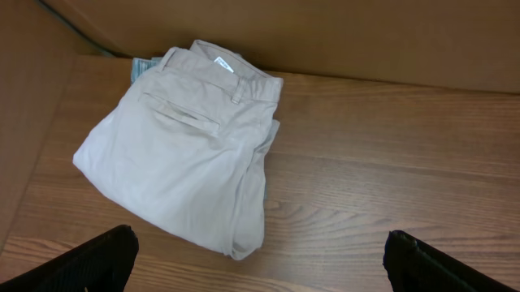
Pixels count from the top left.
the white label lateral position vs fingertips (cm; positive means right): -7.0
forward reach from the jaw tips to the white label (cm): 39.2
